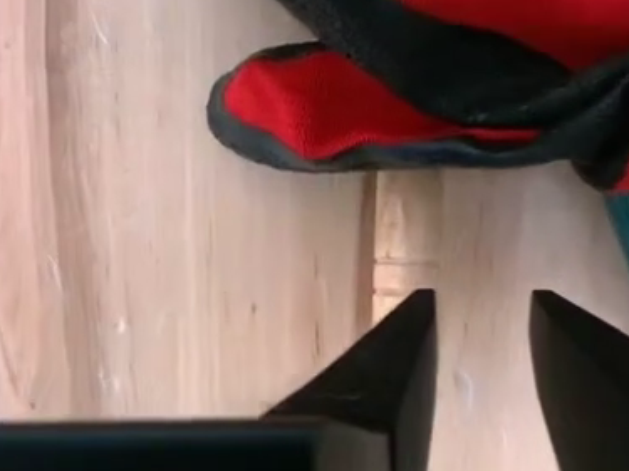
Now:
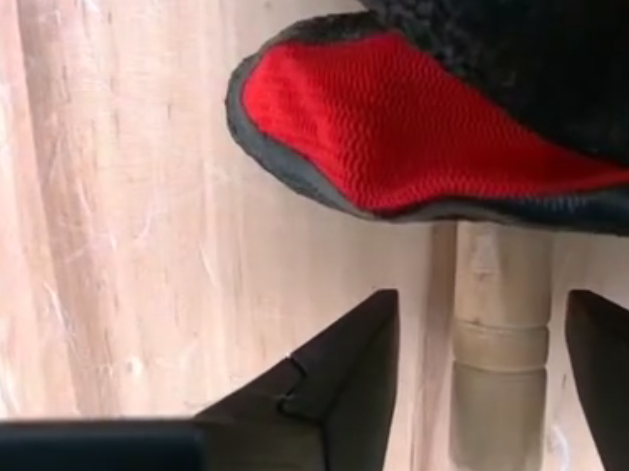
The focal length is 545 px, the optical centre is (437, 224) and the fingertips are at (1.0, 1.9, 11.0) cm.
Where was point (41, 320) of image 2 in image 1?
[42, 288]
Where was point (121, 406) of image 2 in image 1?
[106, 360]
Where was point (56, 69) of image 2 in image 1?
[72, 86]
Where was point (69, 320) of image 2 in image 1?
[67, 286]
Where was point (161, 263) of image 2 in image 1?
[147, 238]
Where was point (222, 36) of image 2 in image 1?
[202, 62]
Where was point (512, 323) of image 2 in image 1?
[412, 256]
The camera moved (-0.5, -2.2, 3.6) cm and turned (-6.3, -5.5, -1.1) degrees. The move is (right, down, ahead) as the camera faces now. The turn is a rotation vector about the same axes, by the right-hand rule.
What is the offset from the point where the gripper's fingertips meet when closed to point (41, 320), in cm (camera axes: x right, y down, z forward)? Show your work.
Match in image 1: (42, 288)
Lens distortion: small
With the camera's turn undone = (42, 288) rotated by (6.3, 5.5, 1.1) degrees = (118, 219)
Parallax in y = 219 − 320 = -101 px
Pixels from centre = 219 − 224 = -5 px
Depth = (focal length × move down − pixels from centre × move ahead) ÷ parallax = (545 × (-2.2) − (-5) × 3.6) ÷ (-101) = (-1199 − (-18)) ÷ (-101) = -1181 ÷ (-101) = 11.7 cm
Right of the camera = (x − centre x) × depth ÷ focal length = (41 − 437) × 11.7 ÷ 545 = -8.5 cm
Down from the camera = (y − centre y) × depth ÷ focal length = (320 − 224) × 11.7 ÷ 545 = 2.1 cm
From the fingertips = (right, down, depth) − fingertips = (-8.5, 2.1, 11.7) − (1.0, 1.9, 11.0) = (-9.5, 0.2, 0.7) cm
Between the fingers? no
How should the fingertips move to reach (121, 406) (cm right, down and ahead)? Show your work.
Match in image 1: (106, 360)
Lens distortion: small
With the camera's turn undone = (106, 360) rotated by (6.3, 5.5, 1.1) degrees = (178, 287)
Parallax in y = 287 − 406 = -119 px
Pixels from centre = 287 − 224 = 63 px
Depth = (focal length × move down − pixels from centre × move ahead) ÷ parallax = (545 × (-2.2) − 63 × 3.6) ÷ (-119) = (-1199 − 226.8) ÷ (-119) = -1425.8 ÷ (-119) = 12.0 cm
Right of the camera = (x − centre x) × depth ÷ focal length = (121 − 437) × 12.0 ÷ 545 = -7.0 cm
Down from the camera = (y − centre y) × depth ÷ focal length = (406 − 224) × 12.0 ÷ 545 = 4.0 cm
From the fingertips = (right, down, depth) − fingertips = (-7.0, 4.0, 12.0) − (1.0, 1.9, 11.0) = (-8.0, 2.1, 1.0) cm
Between the fingers? no
